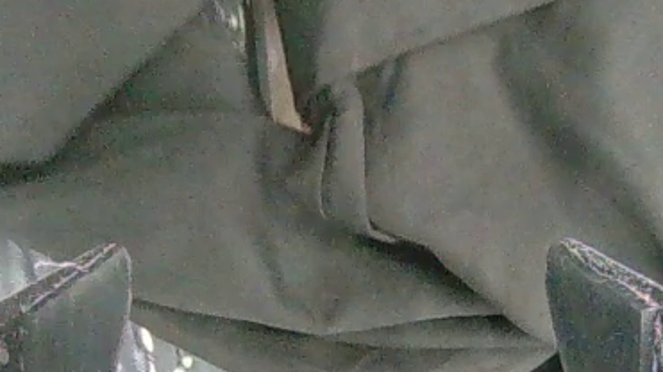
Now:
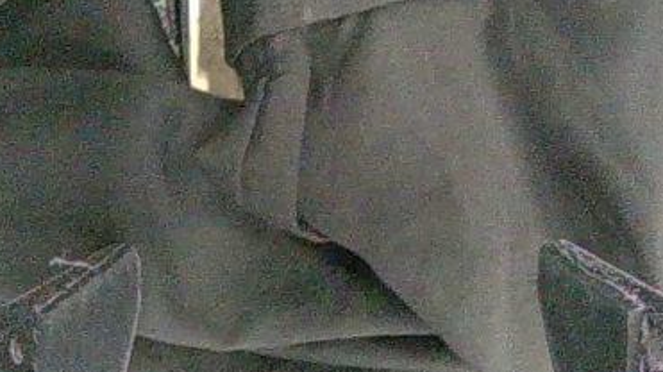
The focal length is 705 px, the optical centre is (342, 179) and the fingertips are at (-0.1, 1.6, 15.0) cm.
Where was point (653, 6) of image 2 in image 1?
[625, 22]
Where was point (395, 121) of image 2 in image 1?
[435, 138]
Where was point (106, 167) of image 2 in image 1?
[218, 188]
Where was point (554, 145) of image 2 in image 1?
[564, 143]
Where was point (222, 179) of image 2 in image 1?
[307, 194]
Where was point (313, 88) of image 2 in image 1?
[367, 119]
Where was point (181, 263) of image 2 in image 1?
[282, 263]
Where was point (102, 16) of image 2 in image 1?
[203, 76]
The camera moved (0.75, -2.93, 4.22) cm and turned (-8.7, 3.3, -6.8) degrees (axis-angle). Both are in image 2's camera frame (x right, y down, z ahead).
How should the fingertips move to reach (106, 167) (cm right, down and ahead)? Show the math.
Same point in image 1: (218, 188)
Lens distortion: small
With the camera's turn undone = (218, 188) rotated by (8.7, -3.3, 6.8) degrees = (180, 62)
Disparity in y = 62 - 167 = -105 px
Pixels from centre = 62 - 179 = -117 px
Depth = (focal length * move down - pixels from centre * move ahead) / disparity = (705 * (-2.93) - (-117) * 4.22) / (-105) = (-2065.65 - (-493.74)) / (-105) = -1571.91 / (-105) = 15.0 cm
Right of the camera = (x - centre x) * depth / focal length = (106 - 342) * 15.0 / 705 = -5.0 cm
Down from the camera = (y - centre y) * depth / focal length = (167 - 179) * 15.0 / 705 = -0.3 cm
From the fingertips = (right, down, depth) - fingertips = (-5.0, -0.3, 15.0) - (-0.1, 1.6, 15.0) = (-4.9, -1.9, 0.0) cm
Is that point where the fingertips would close? maybe
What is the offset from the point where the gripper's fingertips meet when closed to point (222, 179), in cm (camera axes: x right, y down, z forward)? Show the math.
Same point in image 1: (307, 194)
Lens distortion: small
With the camera's turn undone = (307, 194) rotated by (8.7, -3.3, 6.8) degrees = (271, 80)
Disparity in y = 80 - 179 = -99 px
Pixels from centre = 80 - 179 = -99 px
Depth = (focal length * move down - pixels from centre * move ahead) / disparity = (705 * (-2.93) - (-99) * 4.22) / (-99) = (-2065.65 - (-417.78)) / (-99) = -1647.87 / (-99) = 16.6 cm
Right of the camera = (x - centre x) * depth / focal length = (222 - 342) * 16.6 / 705 = -2.8 cm
Down from the camera = (y - centre y) * depth / focal length = (179 - 179) * 16.6 / 705 = 0.0 cm
From the fingertips = (right, down, depth) - fingertips = (-2.8, 0.0, 16.6) - (-0.1, 1.6, 15.0) = (-2.7, -1.6, 1.6) cm
Is that point where the fingertips would close? no
